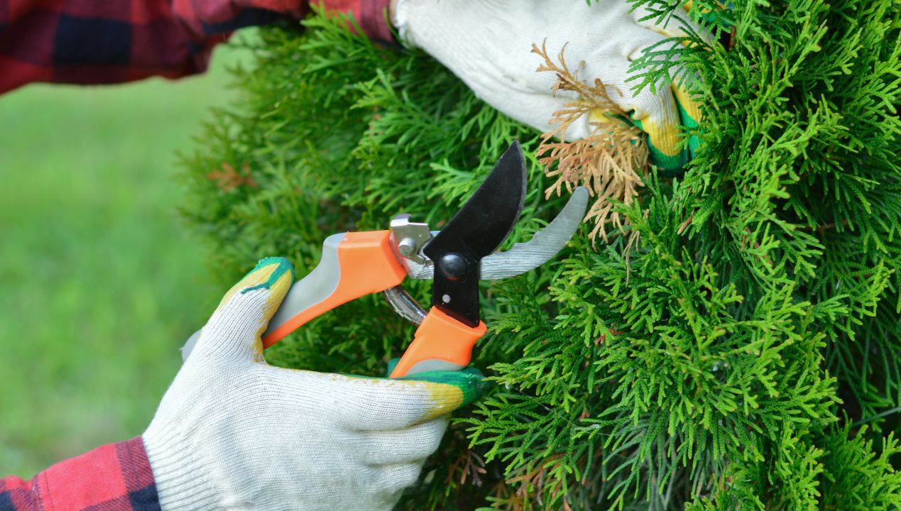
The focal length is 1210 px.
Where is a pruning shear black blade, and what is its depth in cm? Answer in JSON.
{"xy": [476, 237], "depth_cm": 53.7}
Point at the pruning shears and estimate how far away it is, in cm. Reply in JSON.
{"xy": [434, 264], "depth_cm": 54.6}
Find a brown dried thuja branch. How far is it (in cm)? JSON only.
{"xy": [593, 152], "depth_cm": 54.1}
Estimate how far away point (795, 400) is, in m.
0.511
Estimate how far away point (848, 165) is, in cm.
53.5
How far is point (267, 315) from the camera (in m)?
0.568
